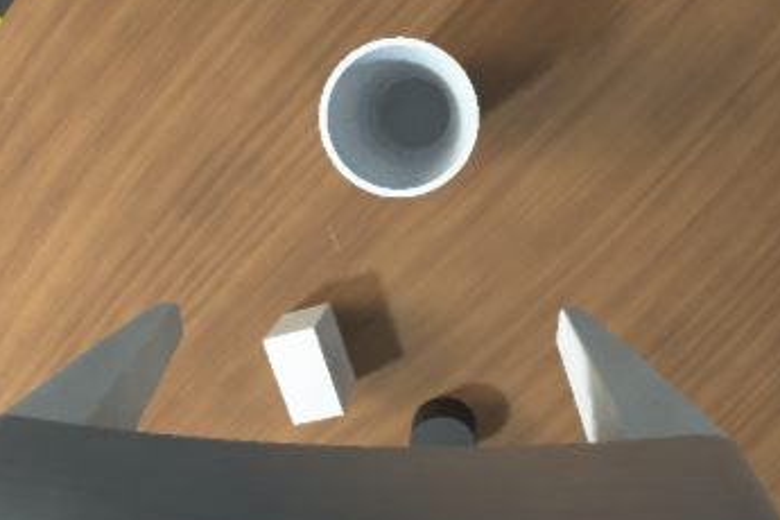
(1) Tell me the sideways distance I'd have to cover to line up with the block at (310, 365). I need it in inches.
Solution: left: 1.7 inches
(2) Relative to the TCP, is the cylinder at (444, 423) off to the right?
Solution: yes
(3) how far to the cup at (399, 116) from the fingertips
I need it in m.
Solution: roughly 0.234 metres
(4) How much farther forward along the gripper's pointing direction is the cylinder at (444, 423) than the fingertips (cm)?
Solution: roughly 17.2 centimetres
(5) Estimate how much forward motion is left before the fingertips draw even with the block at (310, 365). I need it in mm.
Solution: roughly 167 millimetres
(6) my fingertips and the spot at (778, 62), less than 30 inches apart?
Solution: yes
